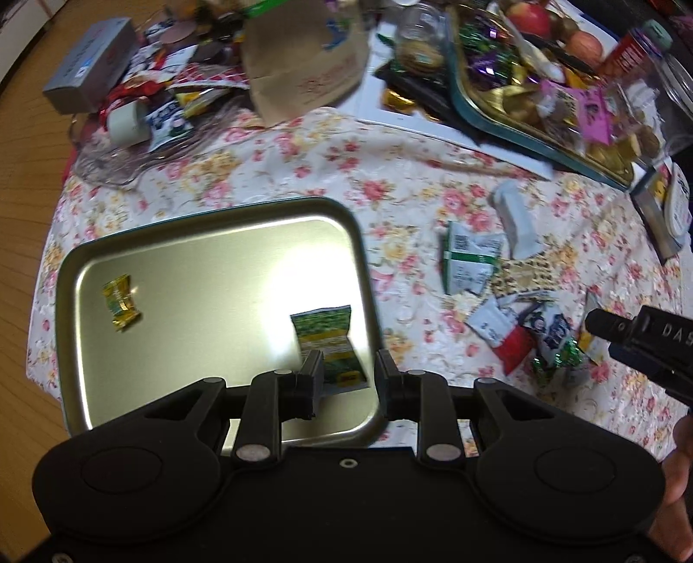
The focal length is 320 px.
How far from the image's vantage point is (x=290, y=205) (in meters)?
0.263

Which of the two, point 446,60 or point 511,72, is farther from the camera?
point 446,60

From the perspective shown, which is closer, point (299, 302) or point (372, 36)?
point (299, 302)

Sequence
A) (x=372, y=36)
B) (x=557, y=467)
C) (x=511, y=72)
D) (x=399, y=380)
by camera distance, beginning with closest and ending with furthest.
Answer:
(x=557, y=467)
(x=399, y=380)
(x=511, y=72)
(x=372, y=36)

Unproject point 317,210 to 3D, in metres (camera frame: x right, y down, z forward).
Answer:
(-0.028, -0.062, 0.274)

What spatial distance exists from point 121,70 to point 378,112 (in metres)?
0.330

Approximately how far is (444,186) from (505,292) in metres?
0.117

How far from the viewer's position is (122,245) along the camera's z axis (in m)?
0.254

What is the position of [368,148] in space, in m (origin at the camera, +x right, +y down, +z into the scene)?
(0.017, -0.121, 0.277)

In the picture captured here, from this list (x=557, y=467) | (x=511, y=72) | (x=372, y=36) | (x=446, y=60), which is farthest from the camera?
(x=372, y=36)

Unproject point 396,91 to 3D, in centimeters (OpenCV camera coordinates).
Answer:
(4.9, -20.2, 29.7)

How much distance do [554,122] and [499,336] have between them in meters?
0.218

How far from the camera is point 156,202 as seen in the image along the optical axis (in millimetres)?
266

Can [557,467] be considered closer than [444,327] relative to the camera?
Yes

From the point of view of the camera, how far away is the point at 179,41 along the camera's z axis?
0.843ft

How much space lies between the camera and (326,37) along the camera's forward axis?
0.237 metres

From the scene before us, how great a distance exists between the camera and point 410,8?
284 millimetres

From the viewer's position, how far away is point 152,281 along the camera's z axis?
0.846 feet

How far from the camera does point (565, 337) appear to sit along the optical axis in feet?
0.844

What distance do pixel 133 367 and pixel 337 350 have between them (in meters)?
0.191

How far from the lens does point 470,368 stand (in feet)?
0.885

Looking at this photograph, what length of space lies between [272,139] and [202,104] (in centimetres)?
8.6

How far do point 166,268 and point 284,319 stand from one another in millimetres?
122
